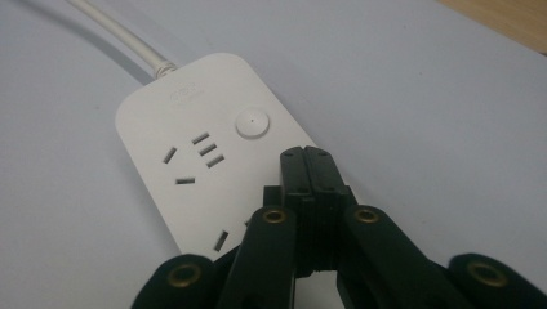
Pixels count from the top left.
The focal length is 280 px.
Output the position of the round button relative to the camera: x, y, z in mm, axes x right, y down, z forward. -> (-9, -14, 121)
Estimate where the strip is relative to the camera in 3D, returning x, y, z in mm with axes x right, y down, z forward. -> (-33, 0, 116)
